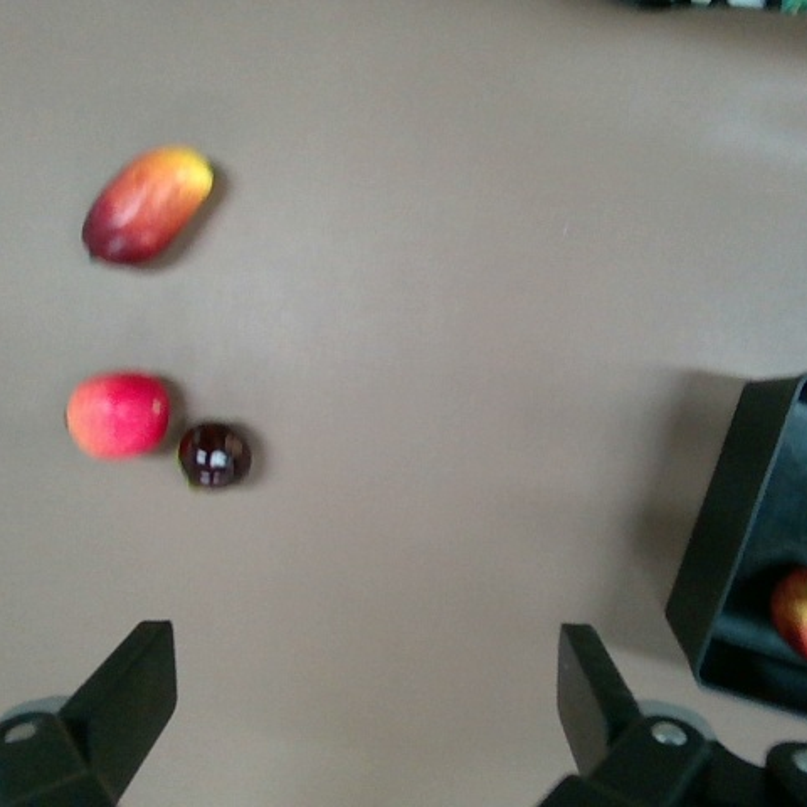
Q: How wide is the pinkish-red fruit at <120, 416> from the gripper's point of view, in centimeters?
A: About 8.0 cm.
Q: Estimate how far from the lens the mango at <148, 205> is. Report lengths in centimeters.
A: About 51.5 cm.
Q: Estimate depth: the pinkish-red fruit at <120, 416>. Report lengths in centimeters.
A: About 52.0 cm.
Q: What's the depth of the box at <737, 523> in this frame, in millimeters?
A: About 477 mm.
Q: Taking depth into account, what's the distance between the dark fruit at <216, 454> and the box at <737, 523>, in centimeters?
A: About 40.6 cm.
